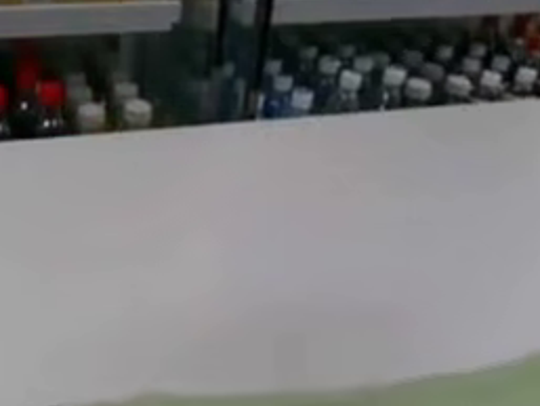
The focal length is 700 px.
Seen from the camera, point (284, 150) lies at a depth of 43.2 centimeters.
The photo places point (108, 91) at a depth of 105.1 centimeters.
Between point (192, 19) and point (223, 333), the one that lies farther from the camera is point (192, 19).
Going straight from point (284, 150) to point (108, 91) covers 68.4 centimeters.
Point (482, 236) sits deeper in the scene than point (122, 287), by 9.1 centimeters.
